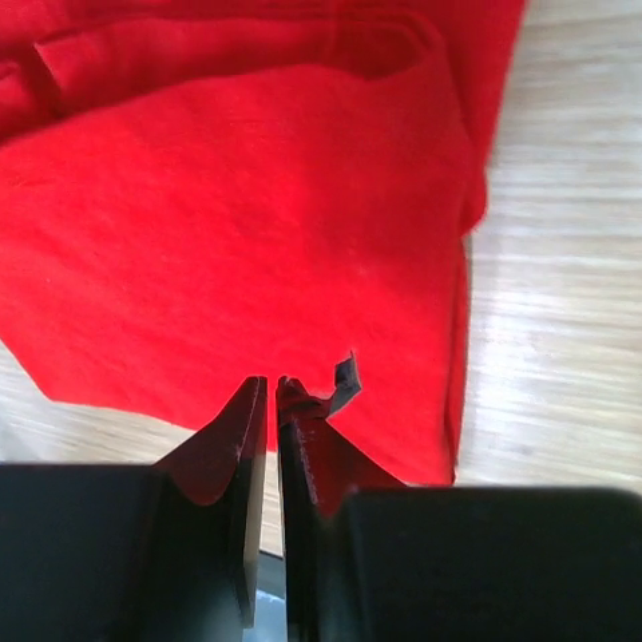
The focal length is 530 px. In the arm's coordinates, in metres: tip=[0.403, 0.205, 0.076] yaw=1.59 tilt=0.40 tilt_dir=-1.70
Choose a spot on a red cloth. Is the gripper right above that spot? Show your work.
Red cloth: pixel (185, 197)
Where the gripper would land: (325, 283)
Offset right in the picture ≈ -0.050 m
Offset up in the picture ≈ 0.023 m
Picture right, in the arm's axes = (cos(yaw), sin(yaw)) = (cos(1.59), sin(1.59)) = (-0.019, 1.000)
Picture up, in the arm's axes = (-sin(yaw), cos(yaw)) = (-1.000, -0.019)
Move = offset right · picture right + offset up · picture up = -0.050 · (-0.019, 1.000) + 0.023 · (-1.000, -0.019) = (-0.022, -0.050) m
Target = tip + move = (0.403, 0.205) + (-0.022, -0.050) = (0.381, 0.155) m
Distance to move = √((-0.022)² + (-0.050)²) = 0.055 m
Lined up (within 0.02 m)? 0.055 ≥ 0.02, so no
